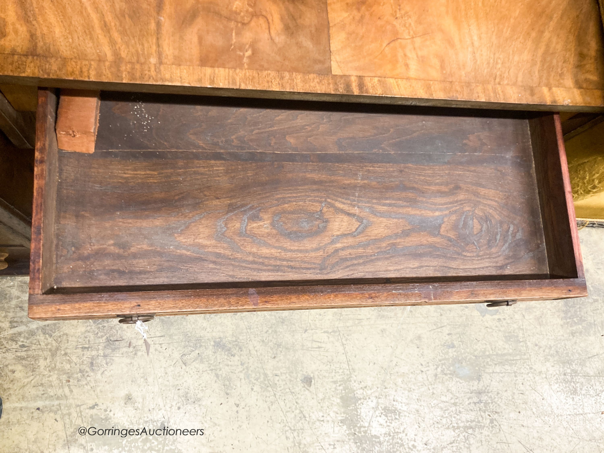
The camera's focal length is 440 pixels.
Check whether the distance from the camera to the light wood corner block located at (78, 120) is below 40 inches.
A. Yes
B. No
A
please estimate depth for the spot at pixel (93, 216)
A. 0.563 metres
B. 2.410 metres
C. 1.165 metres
A
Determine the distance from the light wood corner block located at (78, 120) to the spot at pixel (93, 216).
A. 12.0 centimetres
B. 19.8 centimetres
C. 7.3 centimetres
A
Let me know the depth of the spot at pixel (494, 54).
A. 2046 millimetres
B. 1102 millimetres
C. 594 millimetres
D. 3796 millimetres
C
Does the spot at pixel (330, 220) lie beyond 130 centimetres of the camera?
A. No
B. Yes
A
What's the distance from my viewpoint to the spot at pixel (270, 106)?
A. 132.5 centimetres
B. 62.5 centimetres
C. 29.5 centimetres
B
